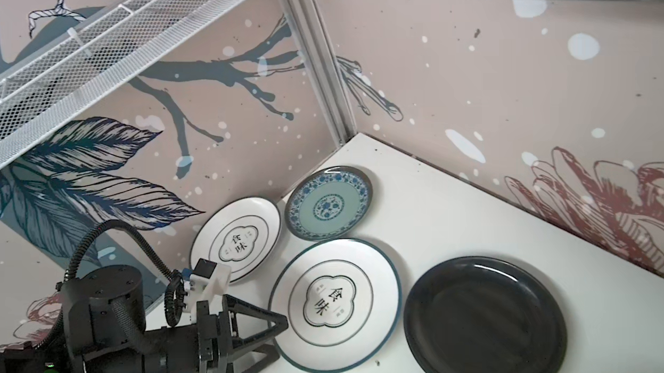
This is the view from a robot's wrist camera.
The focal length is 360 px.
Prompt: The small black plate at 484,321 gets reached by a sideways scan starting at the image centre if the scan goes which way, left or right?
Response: right

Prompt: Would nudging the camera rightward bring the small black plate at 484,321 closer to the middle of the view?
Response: yes

